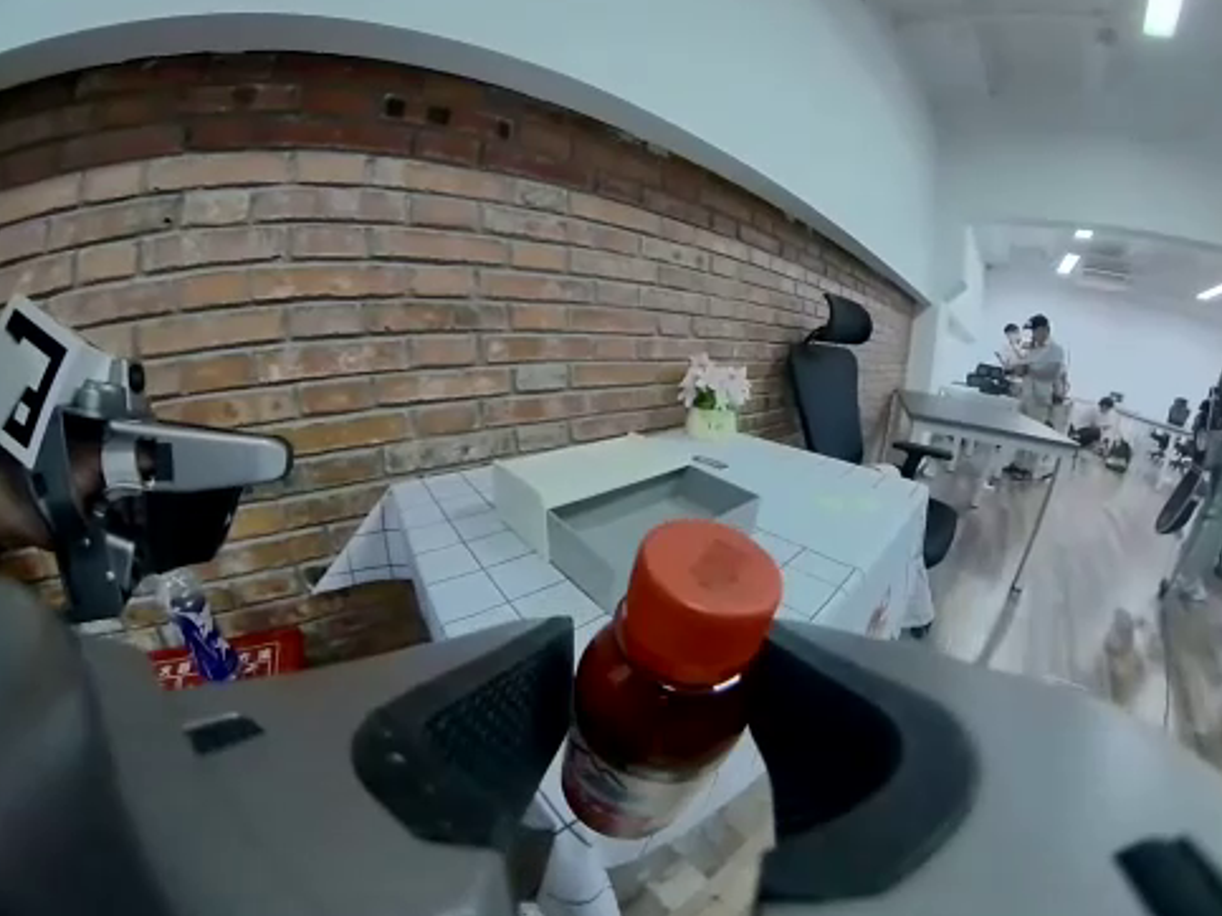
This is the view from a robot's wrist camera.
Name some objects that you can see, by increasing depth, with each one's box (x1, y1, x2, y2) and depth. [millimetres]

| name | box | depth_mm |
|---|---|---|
| gray box | [549, 466, 759, 612] | 451 |
| potted white flower | [681, 354, 751, 438] | 877 |
| black office chair | [787, 294, 956, 567] | 1319 |
| wooden table | [896, 390, 1078, 665] | 1552 |

